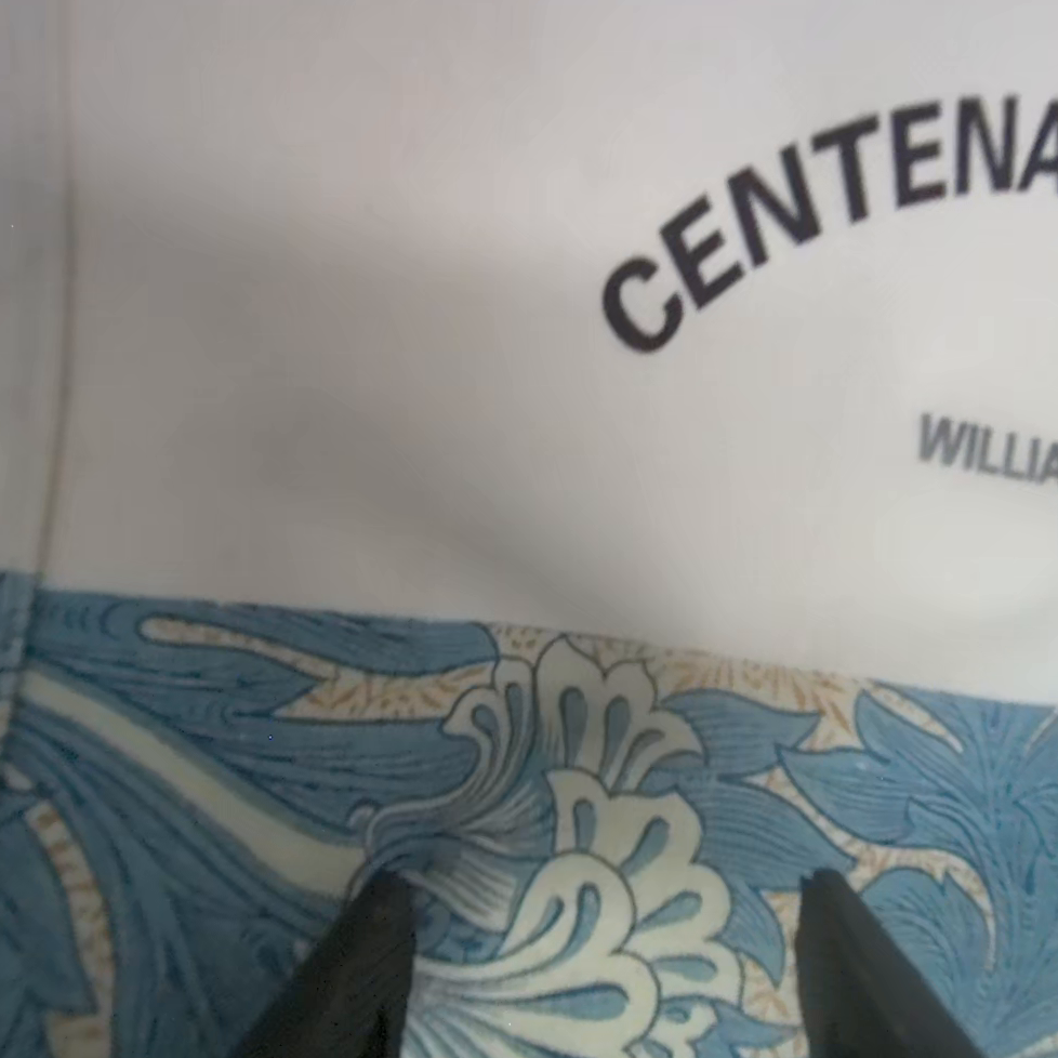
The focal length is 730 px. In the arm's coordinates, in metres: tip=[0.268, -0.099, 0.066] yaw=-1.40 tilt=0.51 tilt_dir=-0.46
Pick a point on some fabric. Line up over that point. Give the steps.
Fabric: at (146, 783)
Spot straight below the gripper: (567, 825)
Error right in the image ~ -0.059 m
Error up in the image ~ 0.014 m
Image right, in the arm's axes = (cos(yaw), sin(yaw)) = (cos(-1.40), sin(-1.40)) = (0.170, -0.985)
Image up, in the arm's axes = (-sin(yaw), cos(yaw)) = (0.985, 0.170)
Move = error right * image right + error up * image up = -0.059 * (0.170, -0.985) + 0.014 * (0.985, 0.170) = (0.004, 0.060) m
Goal = tip + move = (0.268, -0.099) + (0.004, 0.060) = (0.272, -0.039) m
Distance to move = sqrt(0.004**2 + 0.060**2) = 0.060 m
Already lined up (within 0.02 m)? 0.060 >= 0.02, so no
